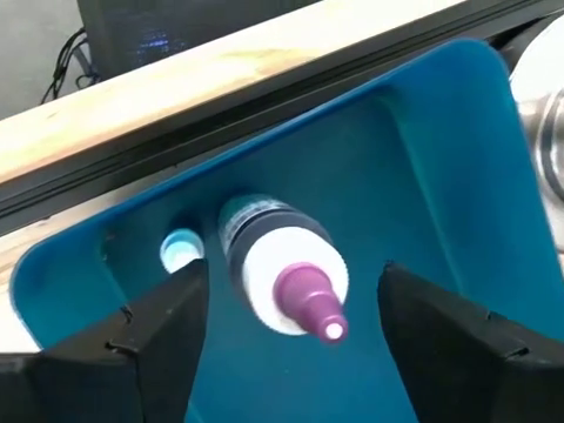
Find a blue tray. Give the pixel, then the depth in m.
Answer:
(440, 176), 0.198m
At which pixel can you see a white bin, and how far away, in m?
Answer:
Not in the image
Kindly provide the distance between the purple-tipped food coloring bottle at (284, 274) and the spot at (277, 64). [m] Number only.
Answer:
0.123
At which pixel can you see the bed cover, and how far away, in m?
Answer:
Not in this picture
